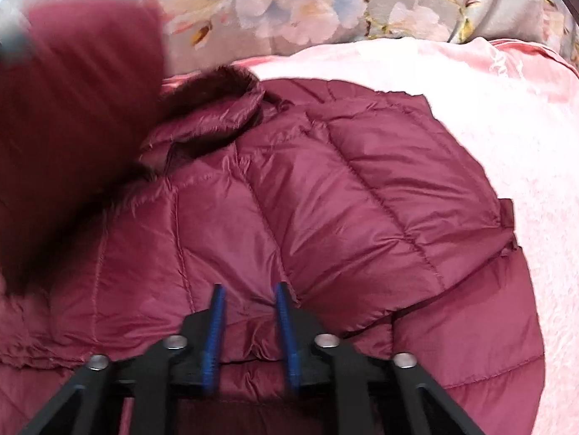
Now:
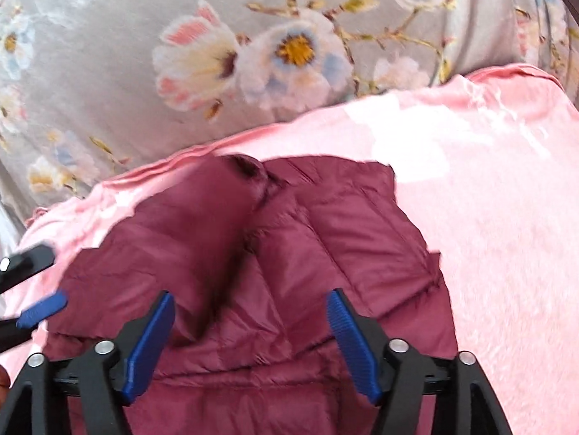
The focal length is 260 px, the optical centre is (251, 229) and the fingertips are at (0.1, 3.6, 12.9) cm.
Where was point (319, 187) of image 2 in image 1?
[339, 103]
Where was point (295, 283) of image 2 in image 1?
[313, 230]
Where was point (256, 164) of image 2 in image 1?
[252, 78]
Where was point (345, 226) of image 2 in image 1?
[386, 147]
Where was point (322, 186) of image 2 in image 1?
[343, 102]
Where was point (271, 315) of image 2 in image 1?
[277, 278]
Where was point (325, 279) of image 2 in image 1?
[362, 223]
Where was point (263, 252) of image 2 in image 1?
[261, 182]
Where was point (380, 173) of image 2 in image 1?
[414, 98]
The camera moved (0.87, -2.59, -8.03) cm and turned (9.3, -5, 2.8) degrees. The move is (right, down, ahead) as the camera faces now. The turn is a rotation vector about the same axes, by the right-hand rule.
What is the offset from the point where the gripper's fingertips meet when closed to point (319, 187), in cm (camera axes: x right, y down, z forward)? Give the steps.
Same point in image 1: (339, 103)
Lens distortion: too large to triangulate
Estimated depth ≈ 26.4 cm
Right of the camera ≈ 7.1 cm
Down from the camera ≈ -4.3 cm
Offset = (right, down, depth) − fingertips = (7.1, -4.3, 26.4) − (0.1, 3.6, 12.9) = (7.0, -7.9, 13.5) cm
If I closed now, would that point be between the fingertips? no
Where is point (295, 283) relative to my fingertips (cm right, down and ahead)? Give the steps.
Same point in image 1: (313, 230)
Lens distortion: small
Corrected for the turn = (313, 230) rotated by (-9.3, 5, -2.8) degrees = (340, 269)
Shift in x = 340 − 295 = 45 px
Pixels from centre = 340 − 251 = 89 px
Depth = (focal length × move right − pixels from centre × move ahead) ÷ shift = (260 × 0.87 − 89 × (-8.03)) ÷ 45 = (226.2 − (-714.67)) ÷ 45 = 940.87 ÷ 45 = 20.9 cm
Right of the camera ≈ 3.6 cm
Down from the camera ≈ 4.5 cm
Offset = (right, down, depth) − fingertips = (3.6, 4.5, 20.9) − (0.1, 3.6, 12.9) = (3.5, 0.9, 8.0) cm
If I closed now, would that point be between the fingertips? no
